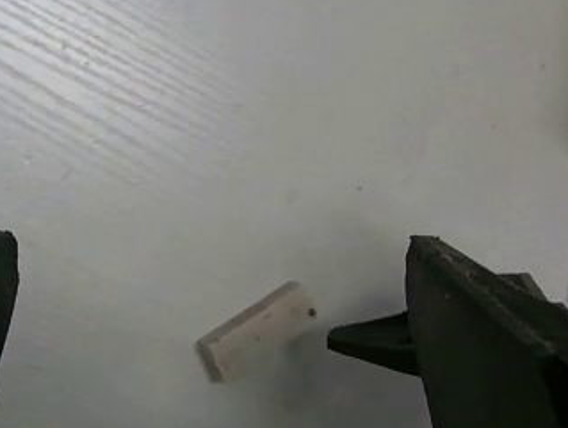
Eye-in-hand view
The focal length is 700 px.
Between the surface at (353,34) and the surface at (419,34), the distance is 4.3 cm.
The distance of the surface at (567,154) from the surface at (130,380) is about 29.2 cm.
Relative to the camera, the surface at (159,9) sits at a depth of 28.1 cm.
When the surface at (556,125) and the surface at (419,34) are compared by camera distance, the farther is the surface at (556,125).
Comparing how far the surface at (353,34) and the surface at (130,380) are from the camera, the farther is the surface at (353,34).
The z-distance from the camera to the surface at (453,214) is 38.3 cm.
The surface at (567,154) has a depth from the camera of 43.1 cm.
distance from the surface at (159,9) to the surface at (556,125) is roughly 25.8 cm
